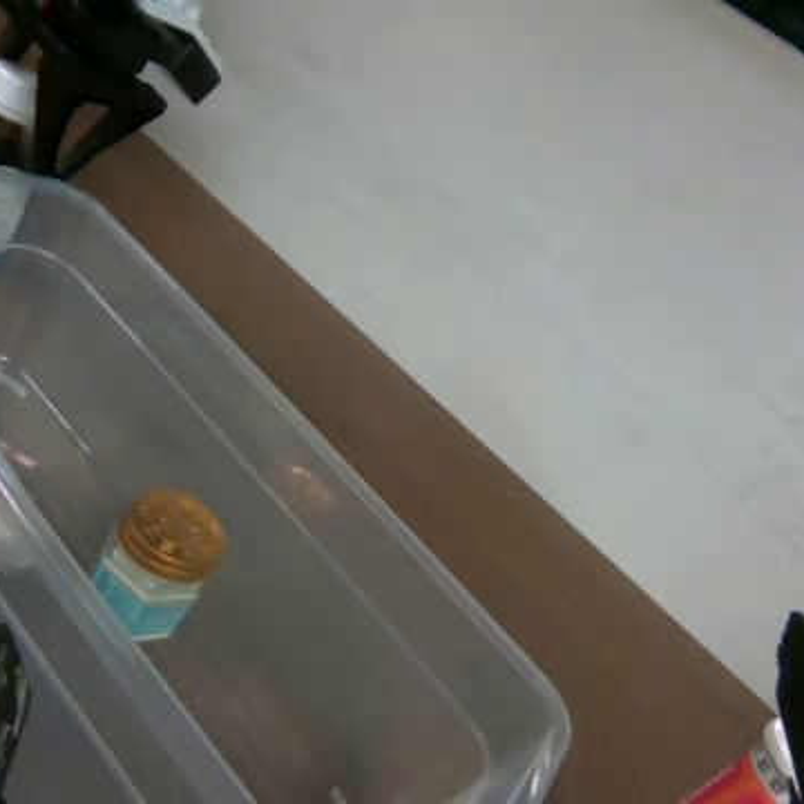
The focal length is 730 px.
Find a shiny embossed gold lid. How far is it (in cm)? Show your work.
Pixel: (170, 528)
Opposite edges: (133, 507), (213, 567)
Size in pixels = √((213 − 133)² + (567 − 507)²) = 100 px
Physical size ≈ 3.9 cm
Distance from the camera = focal length × physical size ÷ size in pixels = 730 × 3.9 ÷ 100 = 28.5 cm
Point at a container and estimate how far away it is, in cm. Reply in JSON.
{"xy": [333, 688], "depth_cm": 30.1}
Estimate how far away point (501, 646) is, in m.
0.254
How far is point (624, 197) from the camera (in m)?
0.584
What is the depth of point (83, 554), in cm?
30.9
